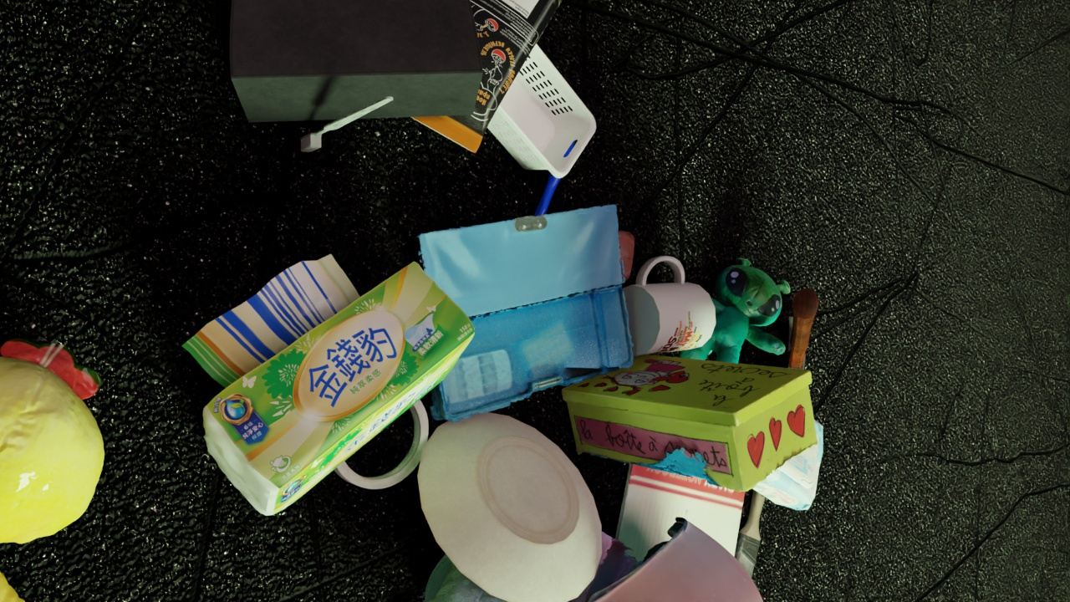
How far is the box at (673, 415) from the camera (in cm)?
74.4
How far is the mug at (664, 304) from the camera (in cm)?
83.3
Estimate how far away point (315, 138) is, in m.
0.546
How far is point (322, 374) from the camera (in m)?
0.521
